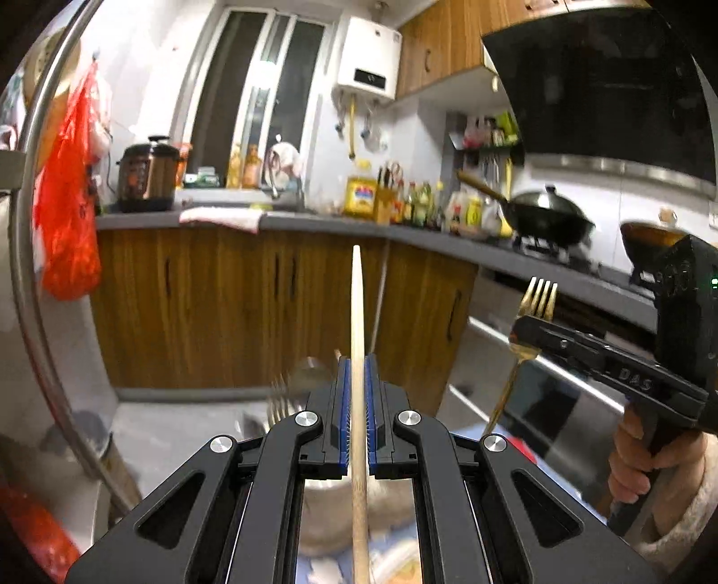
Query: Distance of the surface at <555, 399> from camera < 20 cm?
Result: no
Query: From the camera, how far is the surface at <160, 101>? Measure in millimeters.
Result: 818 mm
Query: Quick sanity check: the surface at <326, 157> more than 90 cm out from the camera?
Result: yes
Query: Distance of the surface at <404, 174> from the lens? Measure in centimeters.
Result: 139.4 cm
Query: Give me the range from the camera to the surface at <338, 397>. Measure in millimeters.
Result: 92 mm
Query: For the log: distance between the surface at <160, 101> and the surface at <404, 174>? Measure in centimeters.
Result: 137.6 cm
